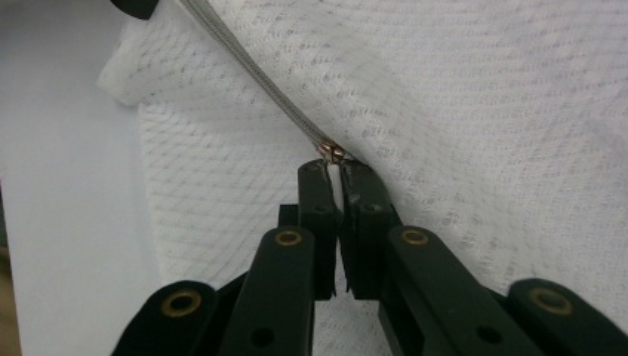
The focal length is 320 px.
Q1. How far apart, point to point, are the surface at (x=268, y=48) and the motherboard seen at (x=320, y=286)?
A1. No motherboard in view, so I can't say.

Q2. Along the viewing direction, how far away is the brass slider?
A2. 10.7 centimeters

Q3. Find out if the surface at (x=427, y=269) is farther than 10 centimeters from the camera
Yes or no?
A3. no

